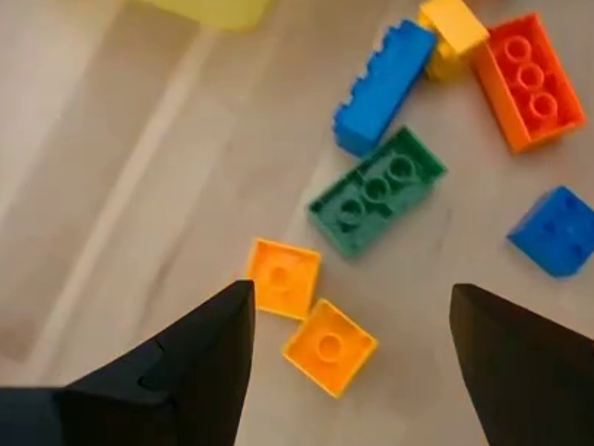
- Would the claim 'the green block at [379, 187] sits to the left of the blue square block at [558, 230] from the camera's view' be a mistake?
- no
- To push the blue square block at [558, 230] closer to the green block at [379, 187], which way in the camera image should the gripper shove it, left or right?
- left
